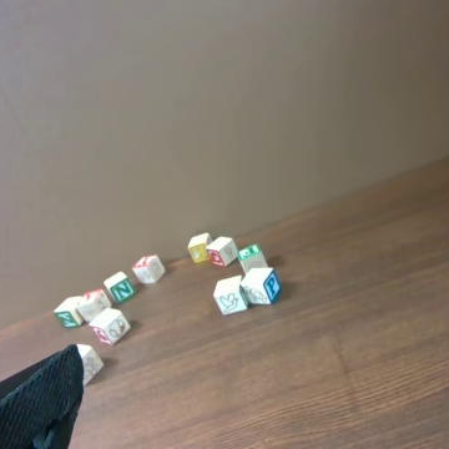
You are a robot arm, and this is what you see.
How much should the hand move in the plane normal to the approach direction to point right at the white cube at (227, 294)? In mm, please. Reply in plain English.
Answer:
To center the white cube at (227, 294) on the tool axis, the gripper moves 58 millimeters to the left and 185 millimeters down.
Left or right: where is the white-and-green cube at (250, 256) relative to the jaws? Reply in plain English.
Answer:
Relative to the gripper, the white-and-green cube at (250, 256) is on the left.
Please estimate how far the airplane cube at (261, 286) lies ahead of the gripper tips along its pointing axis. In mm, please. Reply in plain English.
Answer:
Projected onto the approach axis, the distance from the fingertips to the airplane cube at (261, 286) comes to 298 millimeters.
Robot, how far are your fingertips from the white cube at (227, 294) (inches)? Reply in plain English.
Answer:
From the fingertips, the distance to the white cube at (227, 294) comes to 14 inches.
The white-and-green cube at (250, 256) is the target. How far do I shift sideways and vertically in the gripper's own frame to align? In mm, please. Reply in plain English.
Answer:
In gripper coordinates, pointing the fingers straight at the white-and-green cube at (250, 256) calls for a shift of 37 millimeters to the left and 174 millimeters down.
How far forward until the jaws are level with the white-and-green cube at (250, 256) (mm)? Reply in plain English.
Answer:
In the gripper's forward direction, the gap from the tips to the white-and-green cube at (250, 256) measures 367 millimeters.
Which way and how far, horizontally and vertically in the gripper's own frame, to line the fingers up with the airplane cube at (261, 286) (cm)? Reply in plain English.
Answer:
To center the airplane cube at (261, 286) on the tool axis, the gripper moves 2 centimeters to the left and 17 centimeters down.
